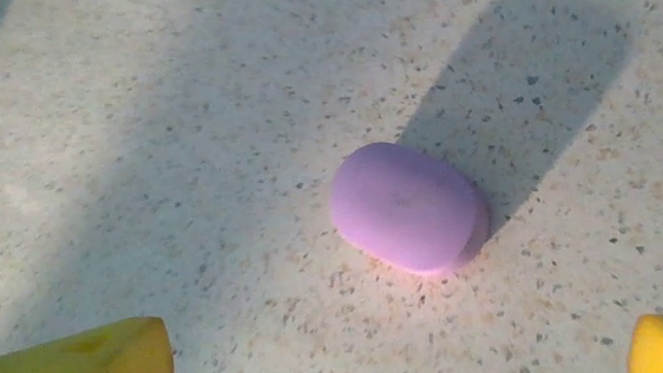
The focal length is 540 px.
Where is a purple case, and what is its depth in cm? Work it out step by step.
Pixel: (407, 208)
Edges: (333, 179), (483, 239)
Span in pixels = √((483 - 333)² + (239 - 179)²) = 162 px
Real span ≈ 6.0 cm
Depth = focal length × real span / span in pixels = 540 × 6.0 / 162 = 20.0 cm
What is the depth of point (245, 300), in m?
0.238
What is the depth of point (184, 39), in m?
0.311
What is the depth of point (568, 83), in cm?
20.3
